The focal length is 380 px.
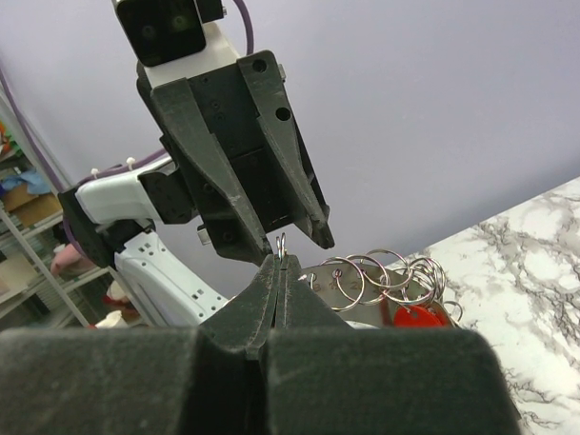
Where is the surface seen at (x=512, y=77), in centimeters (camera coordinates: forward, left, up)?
(67.9, -41.5, 26.1)

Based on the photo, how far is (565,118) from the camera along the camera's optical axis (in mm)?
703

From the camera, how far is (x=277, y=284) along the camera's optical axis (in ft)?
0.366

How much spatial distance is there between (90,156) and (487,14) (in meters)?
0.766

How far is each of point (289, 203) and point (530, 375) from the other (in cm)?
37.2

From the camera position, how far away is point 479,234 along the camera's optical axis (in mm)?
690

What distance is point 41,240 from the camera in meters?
2.362

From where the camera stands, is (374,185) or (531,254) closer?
(531,254)

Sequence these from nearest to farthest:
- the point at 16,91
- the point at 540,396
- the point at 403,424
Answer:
1. the point at 403,424
2. the point at 540,396
3. the point at 16,91

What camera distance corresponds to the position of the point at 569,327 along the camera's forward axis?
43.0 centimetres

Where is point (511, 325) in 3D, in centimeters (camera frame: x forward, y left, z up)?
(47.4, -28.7, -13.9)

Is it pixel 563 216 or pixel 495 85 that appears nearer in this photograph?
pixel 563 216

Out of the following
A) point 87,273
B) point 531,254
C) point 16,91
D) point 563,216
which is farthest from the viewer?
point 87,273

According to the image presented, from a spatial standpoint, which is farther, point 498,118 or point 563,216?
point 498,118

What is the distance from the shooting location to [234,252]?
0.210 m

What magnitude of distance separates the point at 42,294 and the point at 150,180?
2861mm

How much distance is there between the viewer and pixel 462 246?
68.6cm

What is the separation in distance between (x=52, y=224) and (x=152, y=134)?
1913mm

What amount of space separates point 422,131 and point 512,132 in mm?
179

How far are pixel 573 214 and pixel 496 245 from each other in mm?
130

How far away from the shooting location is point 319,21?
2.123 feet

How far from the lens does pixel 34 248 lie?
2.328 m

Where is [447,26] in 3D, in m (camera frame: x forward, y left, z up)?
(0.652, -0.280, 0.341)
